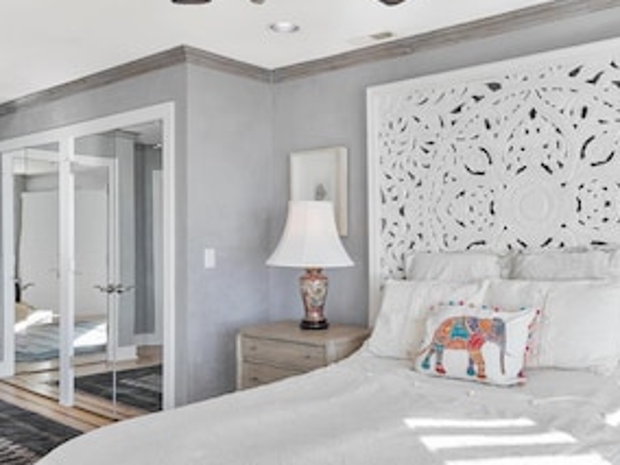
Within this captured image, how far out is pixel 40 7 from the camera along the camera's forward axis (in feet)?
11.4

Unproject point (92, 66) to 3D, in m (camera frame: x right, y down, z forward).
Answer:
(-1.48, -1.14, 4.60)

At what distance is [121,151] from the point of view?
4739 mm

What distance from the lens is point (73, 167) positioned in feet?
16.5

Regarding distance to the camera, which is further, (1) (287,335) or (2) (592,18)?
(1) (287,335)

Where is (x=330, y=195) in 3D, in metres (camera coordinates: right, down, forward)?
(0.16, -0.23, 4.12)

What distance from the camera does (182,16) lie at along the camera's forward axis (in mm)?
3516

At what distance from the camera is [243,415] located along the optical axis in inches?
77.3

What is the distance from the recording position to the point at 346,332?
11.7 feet

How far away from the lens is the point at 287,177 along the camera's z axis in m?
4.43

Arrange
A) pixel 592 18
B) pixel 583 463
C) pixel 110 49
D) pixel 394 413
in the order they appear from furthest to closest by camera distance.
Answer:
pixel 110 49 → pixel 592 18 → pixel 394 413 → pixel 583 463

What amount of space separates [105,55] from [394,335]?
2.77 metres

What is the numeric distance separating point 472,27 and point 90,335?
3.54 metres

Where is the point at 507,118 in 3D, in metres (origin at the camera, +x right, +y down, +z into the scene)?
(1.05, -0.59, 3.21)

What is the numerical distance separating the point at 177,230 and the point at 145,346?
1.01m

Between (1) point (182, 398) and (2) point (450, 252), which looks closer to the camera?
(2) point (450, 252)

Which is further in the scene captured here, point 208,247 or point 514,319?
point 208,247

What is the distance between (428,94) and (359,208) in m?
0.85

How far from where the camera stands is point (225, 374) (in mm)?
4144

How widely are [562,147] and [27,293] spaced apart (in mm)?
4682

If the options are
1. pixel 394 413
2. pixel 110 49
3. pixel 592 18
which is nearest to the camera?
pixel 394 413

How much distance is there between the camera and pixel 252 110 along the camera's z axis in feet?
14.6

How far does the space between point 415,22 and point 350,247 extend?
1.42 m
